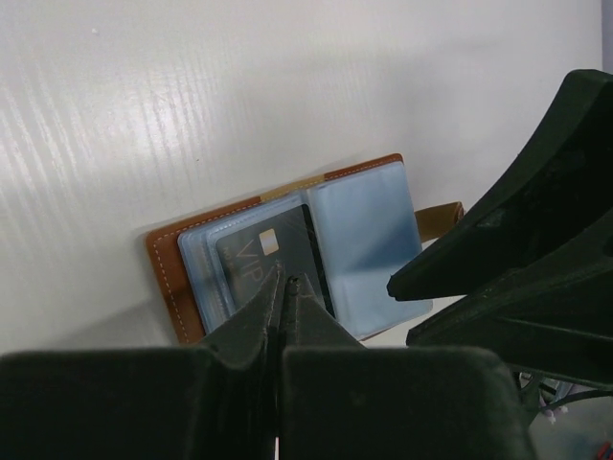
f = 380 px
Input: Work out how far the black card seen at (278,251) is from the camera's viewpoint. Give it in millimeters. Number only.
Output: 180
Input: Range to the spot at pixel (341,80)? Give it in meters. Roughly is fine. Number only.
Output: 0.22
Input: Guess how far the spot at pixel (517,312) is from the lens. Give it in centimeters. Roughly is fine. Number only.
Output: 13
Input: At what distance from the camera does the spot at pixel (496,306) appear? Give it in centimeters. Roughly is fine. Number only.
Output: 13
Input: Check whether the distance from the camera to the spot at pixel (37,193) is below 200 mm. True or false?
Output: true
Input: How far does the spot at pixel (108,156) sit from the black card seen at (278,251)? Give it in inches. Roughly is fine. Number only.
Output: 3
